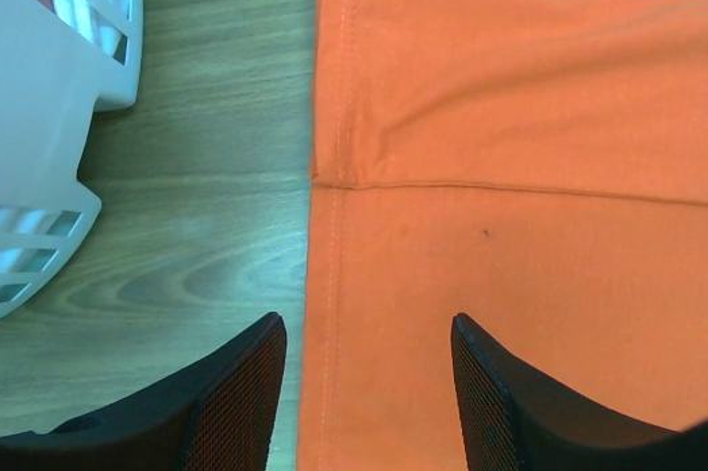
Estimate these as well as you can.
- Work out how far the cloth located at x=577, y=170 is from the camera's viewpoint.
- Approx. 25.9 cm.
- Checking alignment with the cloth located at x=577, y=170: does the arm go left or right?
- Right.
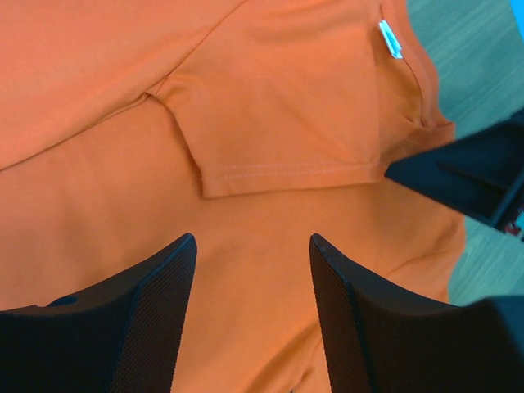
- Work out how far the orange t-shirt located at x=242, y=124 is from the camera's viewpoint.
- Approx. 22.1 cm.
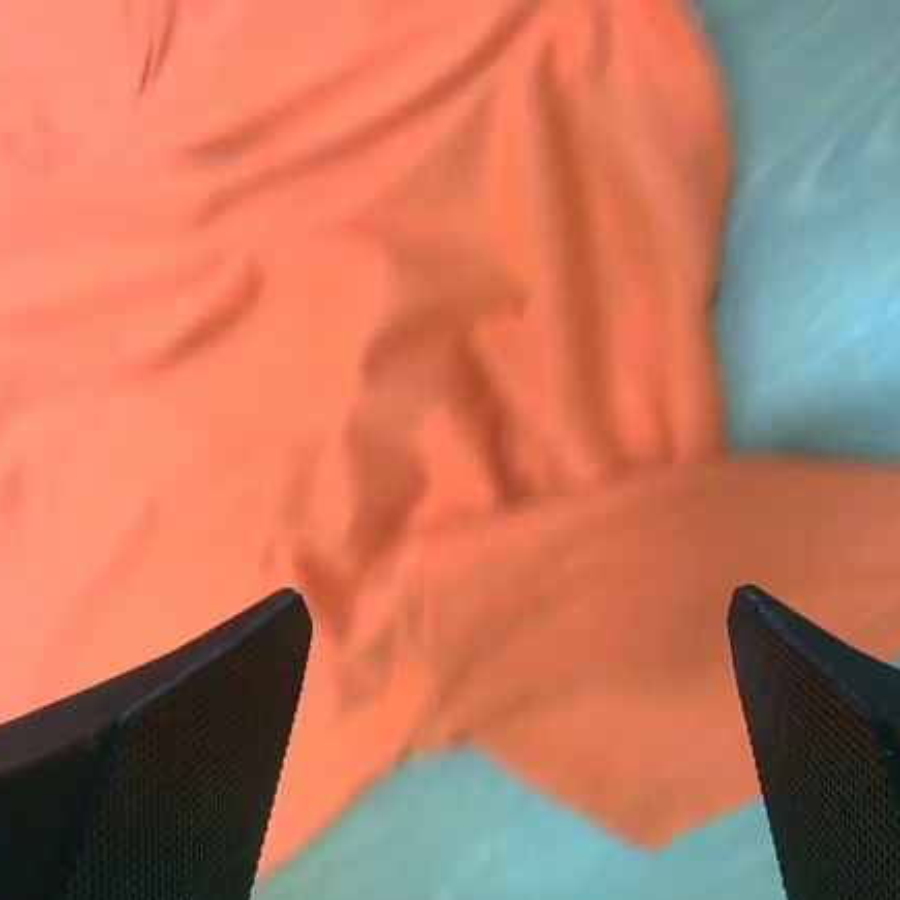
- Work out how far the cloth located at x=317, y=298 is from the camera's viewpoint.
- Approx. 27.7 cm.
